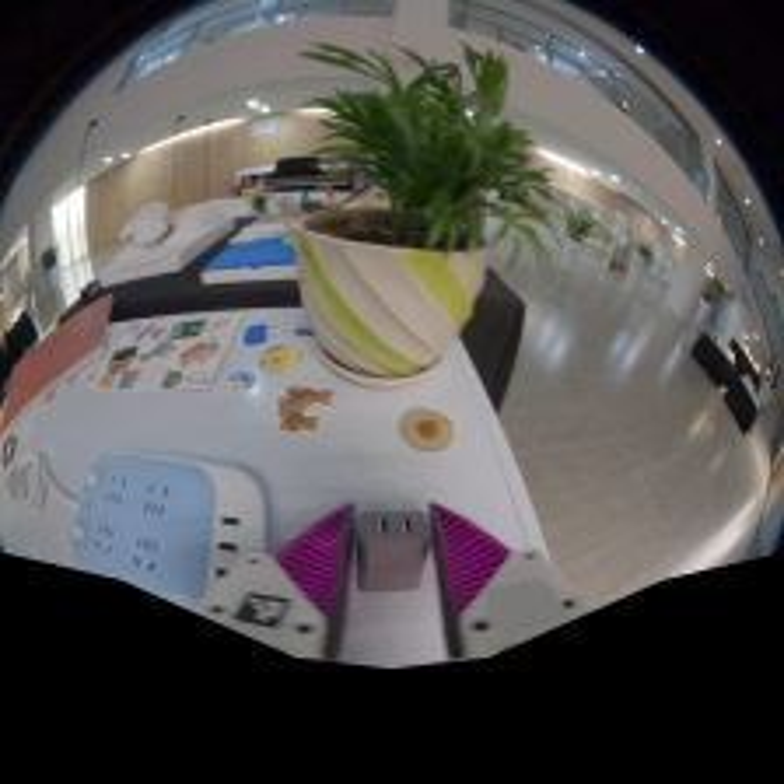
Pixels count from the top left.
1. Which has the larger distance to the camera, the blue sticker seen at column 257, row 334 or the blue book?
the blue book
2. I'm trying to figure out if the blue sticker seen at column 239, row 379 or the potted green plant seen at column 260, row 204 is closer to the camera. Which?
the blue sticker
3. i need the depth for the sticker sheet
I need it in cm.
31.8 centimetres
